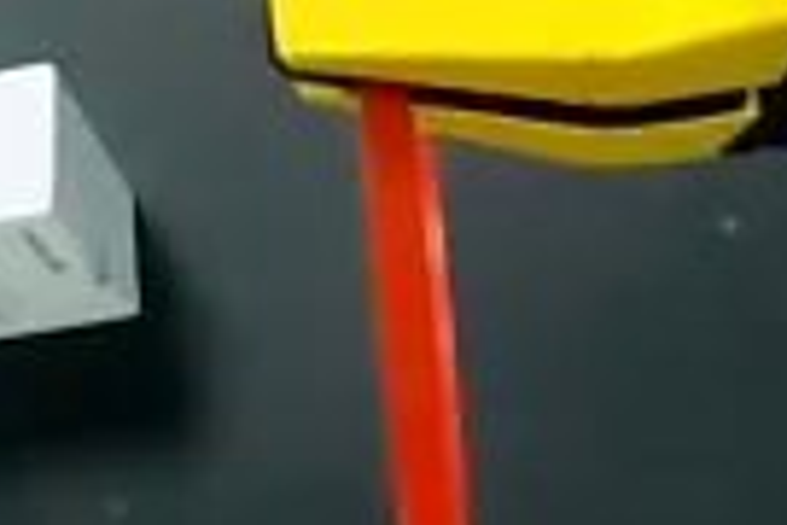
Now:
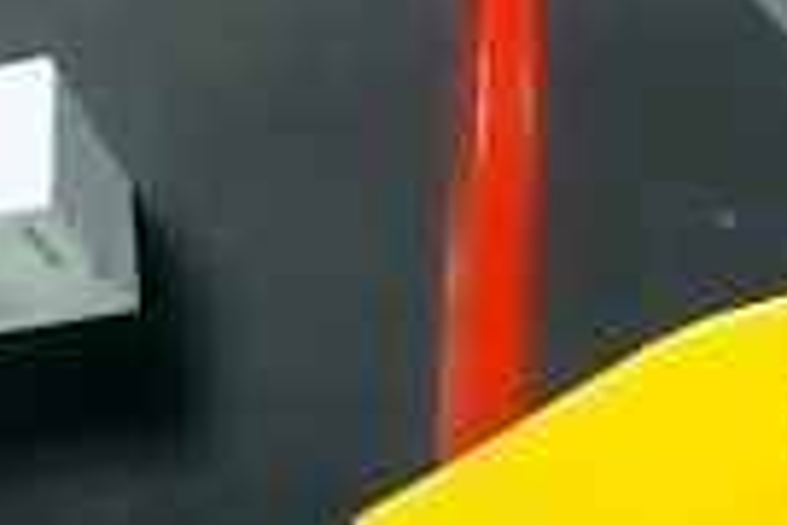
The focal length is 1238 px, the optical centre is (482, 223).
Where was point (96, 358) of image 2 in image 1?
[96, 364]
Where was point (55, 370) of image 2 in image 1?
[55, 375]
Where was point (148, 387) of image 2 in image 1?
[148, 393]
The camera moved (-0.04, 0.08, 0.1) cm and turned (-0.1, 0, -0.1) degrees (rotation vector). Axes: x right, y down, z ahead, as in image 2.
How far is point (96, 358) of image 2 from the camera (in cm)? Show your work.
In image 1: (96, 364)
Lens distortion: too large to triangulate
Depth ≈ 50.2 cm
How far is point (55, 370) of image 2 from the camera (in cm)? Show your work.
In image 1: (55, 375)
Lens distortion: too large to triangulate
Depth ≈ 50.0 cm
